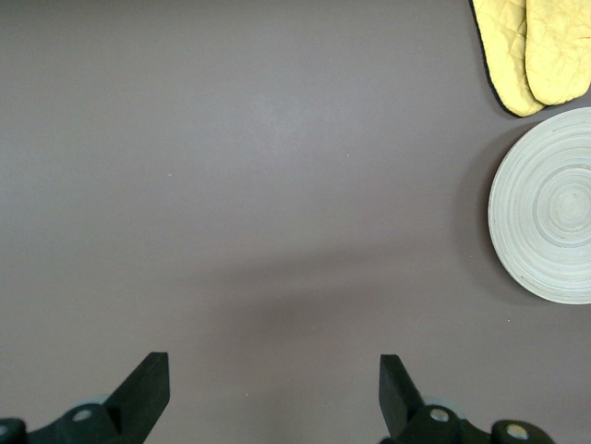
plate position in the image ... 544,217
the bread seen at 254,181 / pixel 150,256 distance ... not in frame
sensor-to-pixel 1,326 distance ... 58.8 cm
